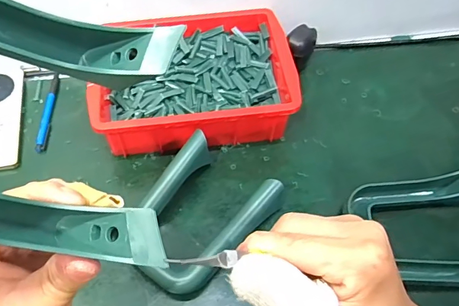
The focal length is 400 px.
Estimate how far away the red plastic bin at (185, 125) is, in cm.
53.9
